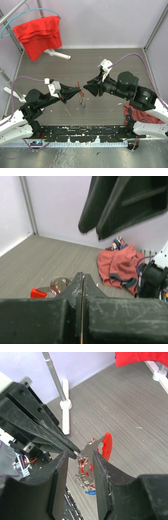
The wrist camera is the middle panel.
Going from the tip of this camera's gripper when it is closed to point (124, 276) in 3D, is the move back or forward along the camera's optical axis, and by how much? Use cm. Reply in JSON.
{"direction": "forward", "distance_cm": 44.1}

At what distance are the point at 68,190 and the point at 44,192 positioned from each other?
160 millimetres

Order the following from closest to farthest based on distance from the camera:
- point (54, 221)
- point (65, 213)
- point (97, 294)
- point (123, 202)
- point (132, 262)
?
point (97, 294), point (123, 202), point (132, 262), point (65, 213), point (54, 221)

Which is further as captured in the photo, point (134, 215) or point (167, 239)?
point (167, 239)

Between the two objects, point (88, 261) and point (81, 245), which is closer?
point (88, 261)

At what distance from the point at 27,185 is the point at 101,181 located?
2.690 ft

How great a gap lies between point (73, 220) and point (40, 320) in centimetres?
83.3

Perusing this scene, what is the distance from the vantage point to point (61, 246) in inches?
32.19

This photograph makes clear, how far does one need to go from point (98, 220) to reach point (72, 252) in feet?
2.03

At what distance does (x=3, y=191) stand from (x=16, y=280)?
472mm

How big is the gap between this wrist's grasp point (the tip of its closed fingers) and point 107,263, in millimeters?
496

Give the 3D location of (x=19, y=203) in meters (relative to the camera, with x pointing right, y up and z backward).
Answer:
(-0.383, 0.339, -0.811)

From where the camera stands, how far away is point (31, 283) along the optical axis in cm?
58.5

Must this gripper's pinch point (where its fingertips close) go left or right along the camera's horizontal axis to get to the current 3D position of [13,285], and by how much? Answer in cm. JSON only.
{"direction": "left", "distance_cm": 29.9}

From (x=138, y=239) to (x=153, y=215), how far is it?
651 millimetres

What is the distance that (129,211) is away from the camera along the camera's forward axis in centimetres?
13.4

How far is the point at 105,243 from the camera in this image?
0.83m

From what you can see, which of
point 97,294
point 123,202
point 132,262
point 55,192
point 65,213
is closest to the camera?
point 97,294

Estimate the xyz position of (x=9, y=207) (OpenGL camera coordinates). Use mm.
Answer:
(-413, 290, -755)

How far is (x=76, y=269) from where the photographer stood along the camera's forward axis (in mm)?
654

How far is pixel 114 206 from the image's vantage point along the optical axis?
0.12 metres

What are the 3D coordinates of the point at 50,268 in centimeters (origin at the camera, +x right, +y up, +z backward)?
(-16.1, -4.1, -66.1)

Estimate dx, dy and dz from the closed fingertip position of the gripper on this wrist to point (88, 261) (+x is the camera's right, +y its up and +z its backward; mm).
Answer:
(24, 11, -555)

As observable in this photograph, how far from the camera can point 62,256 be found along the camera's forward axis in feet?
2.42

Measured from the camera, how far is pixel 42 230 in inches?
37.57

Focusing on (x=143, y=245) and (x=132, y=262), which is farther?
(x=143, y=245)

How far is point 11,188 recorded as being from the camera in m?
0.73
